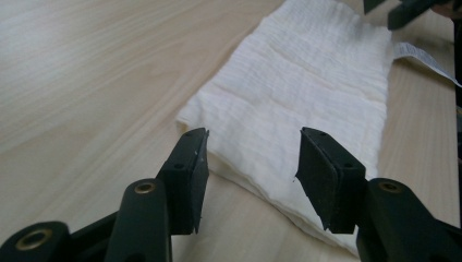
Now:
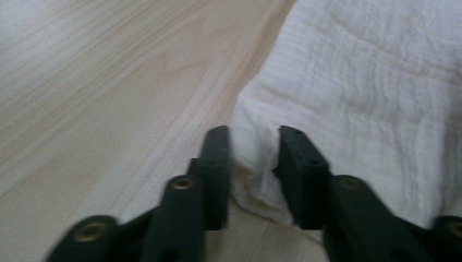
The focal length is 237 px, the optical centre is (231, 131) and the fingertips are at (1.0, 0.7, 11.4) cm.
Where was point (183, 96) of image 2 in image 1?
[160, 92]
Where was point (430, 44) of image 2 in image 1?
[345, 70]
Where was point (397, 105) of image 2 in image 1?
[312, 106]
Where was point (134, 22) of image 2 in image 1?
[131, 42]
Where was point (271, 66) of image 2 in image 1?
[222, 72]
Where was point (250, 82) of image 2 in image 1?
[206, 82]
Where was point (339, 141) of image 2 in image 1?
[265, 124]
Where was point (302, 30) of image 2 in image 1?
[247, 53]
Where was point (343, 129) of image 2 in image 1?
[269, 117]
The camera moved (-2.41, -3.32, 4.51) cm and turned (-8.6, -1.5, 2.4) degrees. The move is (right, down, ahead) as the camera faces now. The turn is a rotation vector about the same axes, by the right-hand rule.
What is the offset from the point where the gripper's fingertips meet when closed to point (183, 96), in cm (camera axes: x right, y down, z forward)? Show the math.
In image 1: (160, 92)
Lens distortion: small
Corrected for the turn = (160, 92) rotated by (8.6, 1.5, -2.4) degrees = (162, 58)
Disparity in y = 58 − 96 = -38 px
Pixels from centre = 58 − 131 = -73 px
Depth = (focal length × move down − pixels from centre × move ahead) / disparity = (237 × (-3.32) − (-73) × 4.51) / (-38) = (-786.84 − (-329.23)) / (-38) = -457.61 / (-38) = 12.0 cm
Right of the camera = (x − centre x) × depth / focal length = (183 − 231) × 12.0 / 237 = -2.4 cm
Down from the camera = (y − centre y) × depth / focal length = (96 − 131) × 12.0 / 237 = -1.8 cm
From the fingertips = (right, down, depth) − fingertips = (-2.4, -1.8, 12.0) − (1.0, 0.7, 11.4) = (-3.4, -2.5, 0.6) cm
Between the fingers? no
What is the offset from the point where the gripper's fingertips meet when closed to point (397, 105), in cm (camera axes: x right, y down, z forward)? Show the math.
In image 1: (312, 106)
Lens distortion: small
Corrected for the turn = (312, 106) rotated by (8.6, 1.5, -2.4) degrees = (320, 65)
Disparity in x = 320 − 397 = -77 px
Pixels from centre = 320 − 231 = 89 px
Depth = (focal length × move right − pixels from centre × move ahead) / disparity = (237 × (-2.41) − 89 × 4.51) / (-77) = (-571.17 − 401.39) / (-77) = -972.56 / (-77) = 12.6 cm
Right of the camera = (x − centre x) × depth / focal length = (397 − 231) × 12.6 / 237 = 8.8 cm
Down from the camera = (y − centre y) × depth / focal length = (105 − 131) × 12.6 / 237 = -1.4 cm
From the fingertips = (right, down, depth) − fingertips = (8.8, -1.4, 12.6) − (1.0, 0.7, 11.4) = (7.8, -2.1, 1.2) cm
Between the fingers? no
